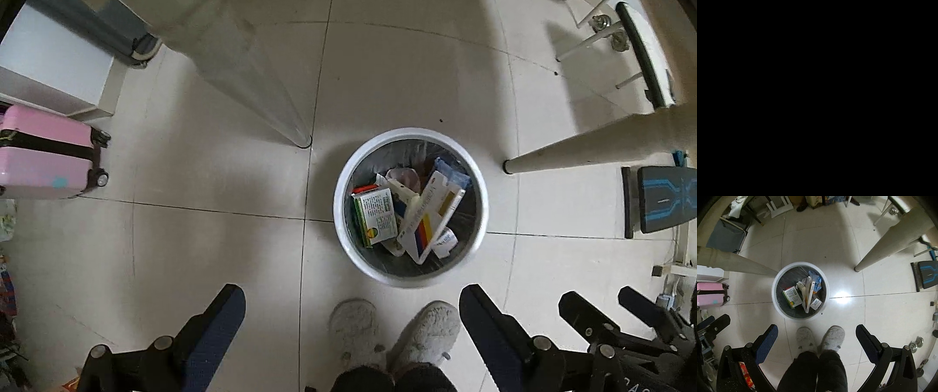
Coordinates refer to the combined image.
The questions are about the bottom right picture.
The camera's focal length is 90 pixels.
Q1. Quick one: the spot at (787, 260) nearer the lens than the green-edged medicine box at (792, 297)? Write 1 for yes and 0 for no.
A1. 0

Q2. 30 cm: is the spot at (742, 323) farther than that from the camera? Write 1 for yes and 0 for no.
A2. 1

